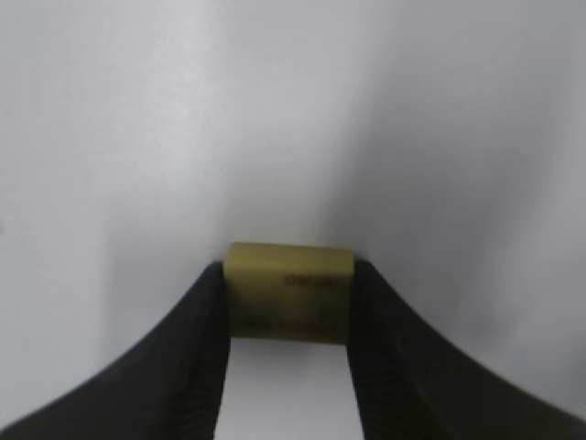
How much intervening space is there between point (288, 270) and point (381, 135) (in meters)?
0.037

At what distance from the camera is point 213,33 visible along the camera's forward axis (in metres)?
0.094

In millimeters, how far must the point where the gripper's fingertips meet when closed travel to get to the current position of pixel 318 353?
17

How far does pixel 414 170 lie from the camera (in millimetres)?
104

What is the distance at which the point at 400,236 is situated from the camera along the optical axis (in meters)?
0.110

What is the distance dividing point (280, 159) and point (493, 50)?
0.050 metres

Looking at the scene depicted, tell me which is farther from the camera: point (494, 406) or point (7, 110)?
point (7, 110)

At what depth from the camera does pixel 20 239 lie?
0.111m

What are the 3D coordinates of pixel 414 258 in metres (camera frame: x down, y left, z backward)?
(0.014, -0.030, -0.112)

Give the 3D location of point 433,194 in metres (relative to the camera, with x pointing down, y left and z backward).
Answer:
(-0.002, -0.033, -0.106)

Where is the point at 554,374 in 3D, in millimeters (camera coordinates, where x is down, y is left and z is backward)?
(47, -71, -124)

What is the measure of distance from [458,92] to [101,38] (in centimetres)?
7.6

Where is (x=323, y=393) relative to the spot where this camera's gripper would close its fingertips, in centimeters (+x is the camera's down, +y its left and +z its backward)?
(2.9, -0.9, -0.7)

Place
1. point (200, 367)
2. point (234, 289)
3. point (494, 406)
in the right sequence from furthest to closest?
point (234, 289) > point (200, 367) > point (494, 406)

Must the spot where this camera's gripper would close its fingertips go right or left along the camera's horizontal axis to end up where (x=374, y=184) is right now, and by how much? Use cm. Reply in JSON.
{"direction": "right", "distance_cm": 2.0}

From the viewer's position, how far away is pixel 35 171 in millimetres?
105

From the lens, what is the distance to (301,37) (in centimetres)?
9.4

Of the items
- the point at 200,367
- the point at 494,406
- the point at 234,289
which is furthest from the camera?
the point at 234,289

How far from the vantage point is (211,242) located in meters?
0.111

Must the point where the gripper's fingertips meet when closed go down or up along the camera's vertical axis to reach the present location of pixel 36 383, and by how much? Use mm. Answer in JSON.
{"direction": "down", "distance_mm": 25}

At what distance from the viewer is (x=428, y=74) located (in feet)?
0.314

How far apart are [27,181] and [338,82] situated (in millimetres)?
75

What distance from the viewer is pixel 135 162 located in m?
0.104

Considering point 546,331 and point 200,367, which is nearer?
point 200,367

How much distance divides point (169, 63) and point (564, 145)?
88mm
